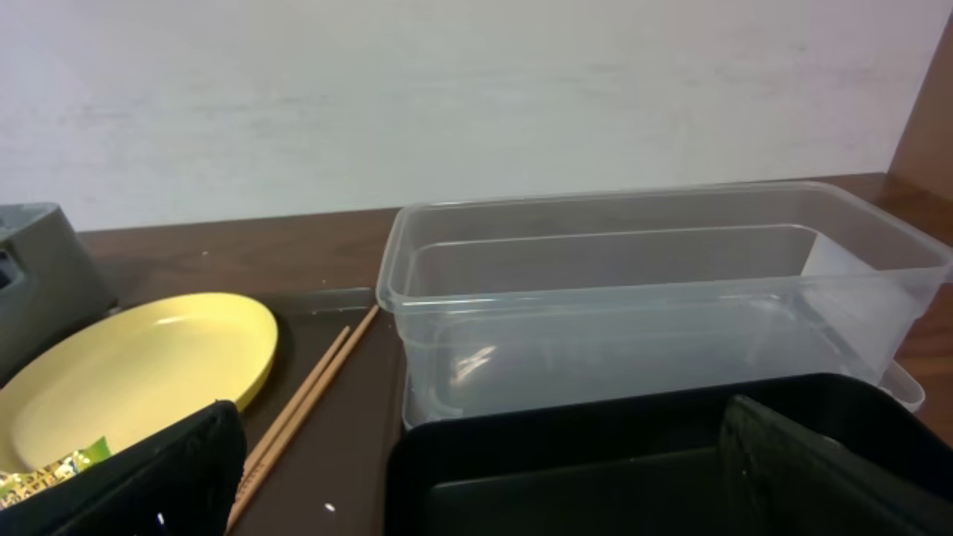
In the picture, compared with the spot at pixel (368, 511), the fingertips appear higher.
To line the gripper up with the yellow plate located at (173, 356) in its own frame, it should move 24.1cm to the left and 15.4cm down.
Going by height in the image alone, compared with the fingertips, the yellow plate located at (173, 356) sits higher.
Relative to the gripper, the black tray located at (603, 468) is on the right.
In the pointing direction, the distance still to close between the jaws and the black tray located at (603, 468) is 12.4cm.
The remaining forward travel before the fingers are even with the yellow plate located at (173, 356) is 24.6cm.
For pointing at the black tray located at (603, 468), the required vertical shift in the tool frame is down.
